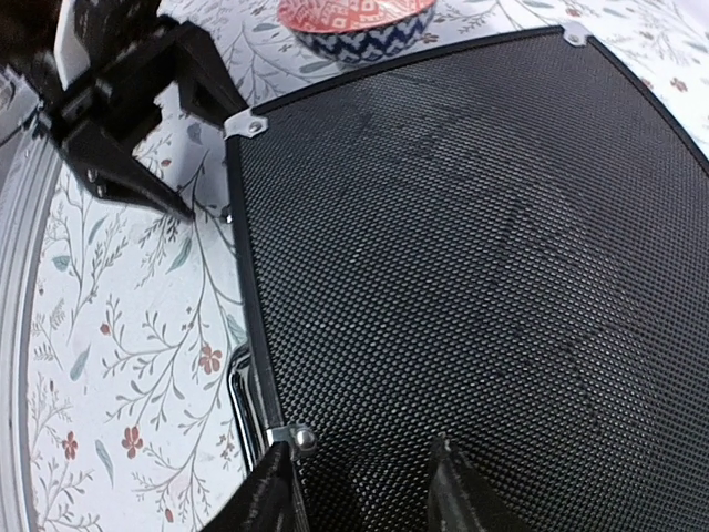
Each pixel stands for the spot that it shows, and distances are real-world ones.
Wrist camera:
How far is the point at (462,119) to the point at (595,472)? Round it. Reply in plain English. The distance separating the point at (462,119) and the point at (595,472) is roughly 13 cm.
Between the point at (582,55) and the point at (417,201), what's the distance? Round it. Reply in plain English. distance from the point at (582,55) to the point at (417,201) is roughly 12 cm
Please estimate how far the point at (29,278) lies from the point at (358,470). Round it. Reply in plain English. Straight-line distance, the point at (29,278) to the point at (358,470): 34 cm.
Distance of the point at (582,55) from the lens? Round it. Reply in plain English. The distance between the lens and the point at (582,55) is 14 cm.
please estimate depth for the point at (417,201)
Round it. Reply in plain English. The distance between the camera and the point at (417,201) comes out to 13 cm.
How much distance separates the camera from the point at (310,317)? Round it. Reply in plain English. The point at (310,317) lies at roughly 12 cm from the camera.
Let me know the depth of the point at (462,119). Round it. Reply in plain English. The picture puts the point at (462,119) at a depth of 14 cm.
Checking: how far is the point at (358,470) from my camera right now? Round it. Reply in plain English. The distance between the camera and the point at (358,470) comes out to 8 cm.
